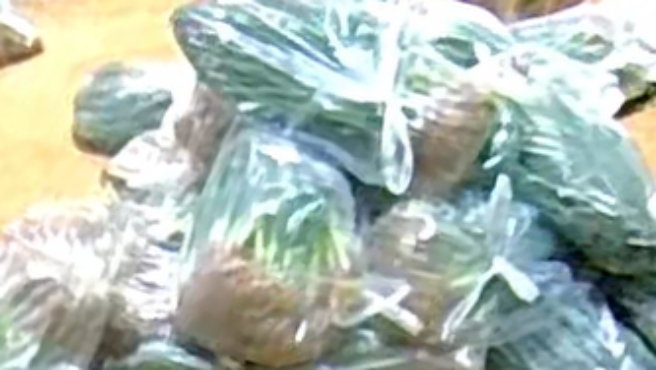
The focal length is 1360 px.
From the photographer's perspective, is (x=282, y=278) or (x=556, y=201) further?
(x=556, y=201)

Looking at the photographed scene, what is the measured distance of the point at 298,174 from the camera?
4.702 feet

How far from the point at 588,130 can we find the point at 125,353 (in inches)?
23.95

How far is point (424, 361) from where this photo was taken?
1438 mm

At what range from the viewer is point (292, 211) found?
1416mm

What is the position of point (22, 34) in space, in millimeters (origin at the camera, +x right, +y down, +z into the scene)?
(-559, -276, 2479)

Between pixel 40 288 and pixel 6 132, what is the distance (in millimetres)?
819

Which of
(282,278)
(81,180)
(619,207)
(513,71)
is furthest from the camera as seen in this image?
(81,180)

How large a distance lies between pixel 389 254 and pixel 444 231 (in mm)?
67

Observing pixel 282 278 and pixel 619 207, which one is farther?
pixel 619 207

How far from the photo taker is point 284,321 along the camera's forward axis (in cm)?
140.5

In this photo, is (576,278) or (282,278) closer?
(282,278)

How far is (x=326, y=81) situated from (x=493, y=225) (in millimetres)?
245

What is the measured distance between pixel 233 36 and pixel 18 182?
617 mm

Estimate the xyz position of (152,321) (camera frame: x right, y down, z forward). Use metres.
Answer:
(-0.187, 0.146, 1.440)

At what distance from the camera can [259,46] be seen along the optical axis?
1.562 meters

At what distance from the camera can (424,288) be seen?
4.815 ft

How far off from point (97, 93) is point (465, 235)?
34.87 inches

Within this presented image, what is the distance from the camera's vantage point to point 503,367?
4.931 feet

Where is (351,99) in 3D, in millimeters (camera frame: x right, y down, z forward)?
(26, -94, 1505)

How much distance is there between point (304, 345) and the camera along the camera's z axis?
1.422 meters

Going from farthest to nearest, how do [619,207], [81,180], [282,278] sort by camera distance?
1. [81,180]
2. [619,207]
3. [282,278]

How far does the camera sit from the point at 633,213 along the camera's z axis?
153.7 cm
